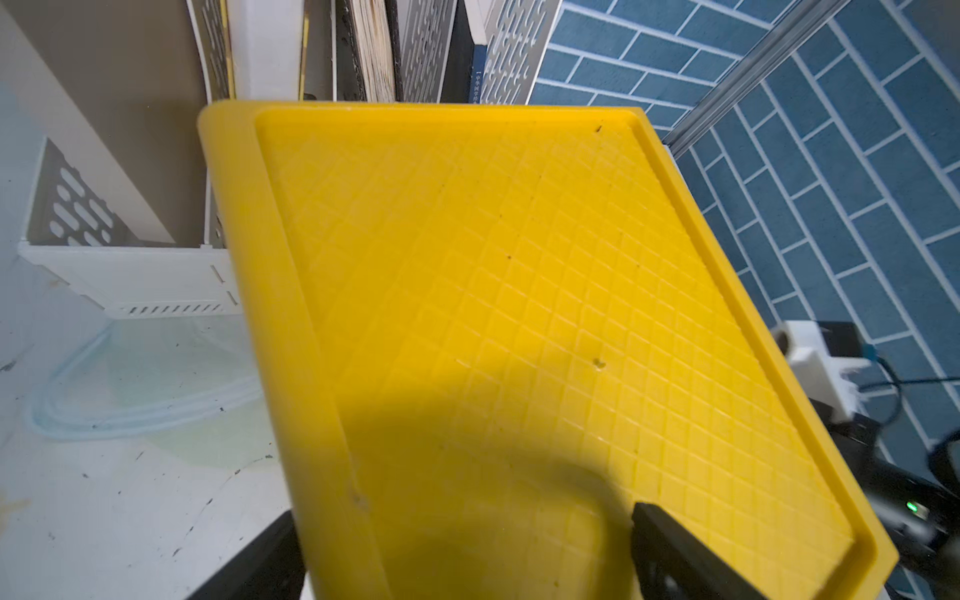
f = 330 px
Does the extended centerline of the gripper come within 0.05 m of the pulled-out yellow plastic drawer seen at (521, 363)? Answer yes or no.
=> yes
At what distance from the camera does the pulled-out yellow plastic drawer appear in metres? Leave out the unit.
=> 0.099
